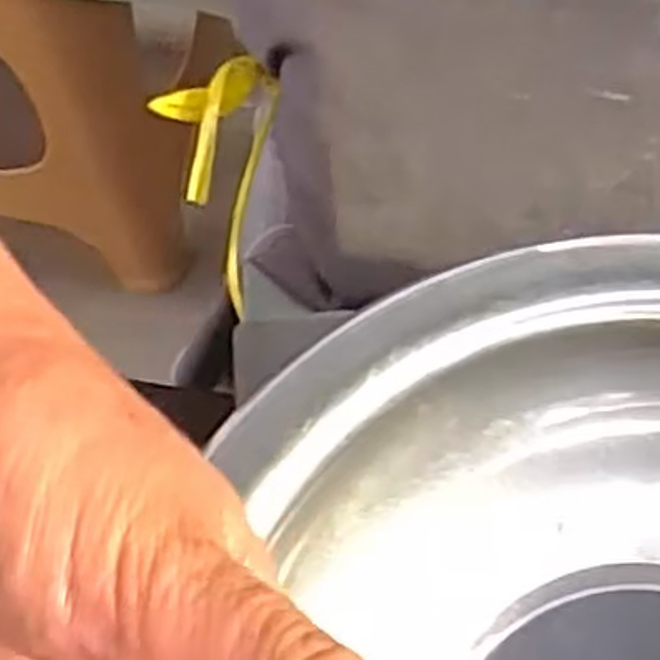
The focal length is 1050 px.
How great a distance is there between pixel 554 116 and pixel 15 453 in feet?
0.937

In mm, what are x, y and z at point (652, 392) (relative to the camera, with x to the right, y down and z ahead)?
(93, 18, 296)

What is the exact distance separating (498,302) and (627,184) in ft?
0.367

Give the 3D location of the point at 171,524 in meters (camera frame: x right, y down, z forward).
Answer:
(-0.025, 0.031, 0.168)

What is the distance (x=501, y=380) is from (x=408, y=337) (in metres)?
0.031

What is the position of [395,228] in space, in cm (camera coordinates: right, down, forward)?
(2.4, -3.7, 38.3)

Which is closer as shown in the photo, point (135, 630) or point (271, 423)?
point (135, 630)

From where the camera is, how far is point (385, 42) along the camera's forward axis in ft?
1.361

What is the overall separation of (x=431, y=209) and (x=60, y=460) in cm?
24.3

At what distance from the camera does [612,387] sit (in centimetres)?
29.9

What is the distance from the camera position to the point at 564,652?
0.323 m

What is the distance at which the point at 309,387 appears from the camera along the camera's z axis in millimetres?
288

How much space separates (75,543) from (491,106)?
0.937 ft

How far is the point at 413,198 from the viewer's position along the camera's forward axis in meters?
0.388

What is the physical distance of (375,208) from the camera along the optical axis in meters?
0.385

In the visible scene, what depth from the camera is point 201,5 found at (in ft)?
2.418

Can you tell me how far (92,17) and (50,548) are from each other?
642 millimetres

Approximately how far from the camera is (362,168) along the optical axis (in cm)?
39.0

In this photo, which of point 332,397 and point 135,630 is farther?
point 332,397

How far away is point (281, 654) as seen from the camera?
0.497 ft
